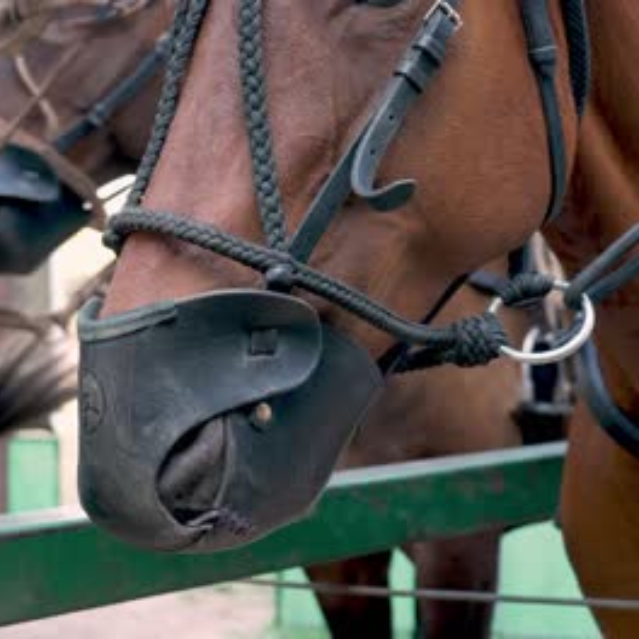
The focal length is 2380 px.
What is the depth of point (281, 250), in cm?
156.0
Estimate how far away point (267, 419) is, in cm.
156.2
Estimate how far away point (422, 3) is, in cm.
163.5
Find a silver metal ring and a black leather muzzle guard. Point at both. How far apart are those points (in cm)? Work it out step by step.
Silver metal ring: pixel (560, 349), depth: about 172.3 cm
Black leather muzzle guard: pixel (214, 410), depth: about 153.9 cm
Difference across the image: about 24.0 cm
Depth difference = 172.3 - 153.9 = 18.4 cm
Total distance = sqrt(difference across the image^2 + depth difference^2) = sqrt(24.0^2 + 18.4^2) = 30.2 cm
